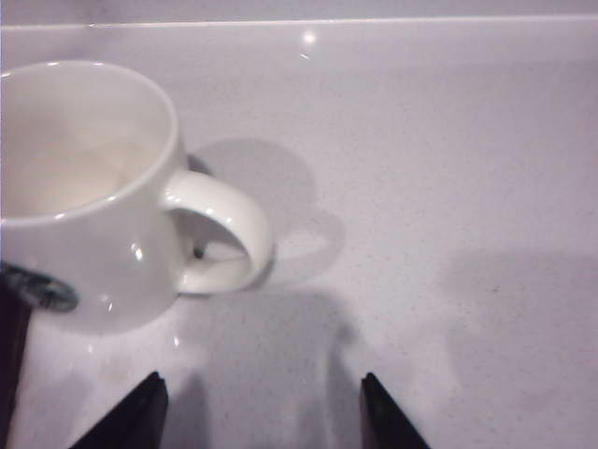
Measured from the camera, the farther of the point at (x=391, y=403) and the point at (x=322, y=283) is the point at (x=322, y=283).
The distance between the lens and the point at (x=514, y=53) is 16 inches.
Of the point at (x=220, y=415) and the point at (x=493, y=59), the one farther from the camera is the point at (x=493, y=59).
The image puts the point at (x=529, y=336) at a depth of 8 inches.
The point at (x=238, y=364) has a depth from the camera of 8 inches.
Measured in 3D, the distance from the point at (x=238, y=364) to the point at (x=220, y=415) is 1 inch.
